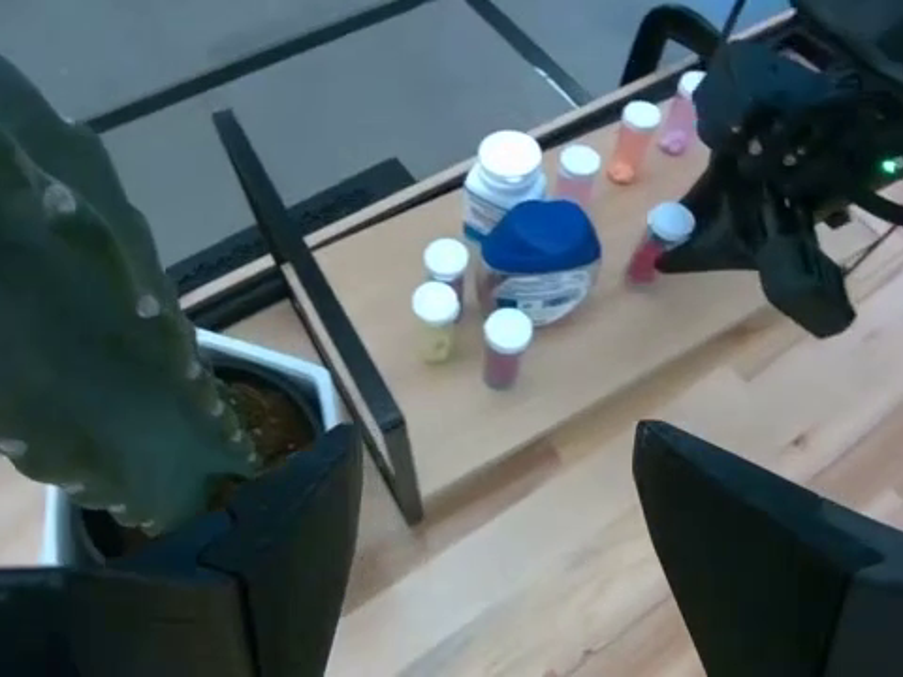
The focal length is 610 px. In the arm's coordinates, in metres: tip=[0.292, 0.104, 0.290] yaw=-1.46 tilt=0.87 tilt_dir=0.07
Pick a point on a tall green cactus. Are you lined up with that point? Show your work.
Tall green cactus: pixel (12, 322)
Going straight down, the gripper lands at: (436, 619)
Error right in the image ≈ -0.087 m
Error up in the image ≈ 0.019 m
Image right, in the arm's axes = (cos(yaw), sin(yaw)) = (cos(-1.46), sin(-1.46)) = (0.111, -0.994)
Image up, in the arm's axes = (-sin(yaw), cos(yaw)) = (0.994, 0.111)
Move = error right × image right + error up × image up = -0.087 × (0.111, -0.994) + 0.019 × (0.994, 0.111) = (0.009, 0.089) m
Goal = tip + move = (0.292, 0.104) + (0.009, 0.089) = (0.301, 0.193) m
Distance to move = √(0.009² + 0.089²) = 0.089 m
Lined up (within 0.02 m)? 0.089 ≥ 0.02, so no
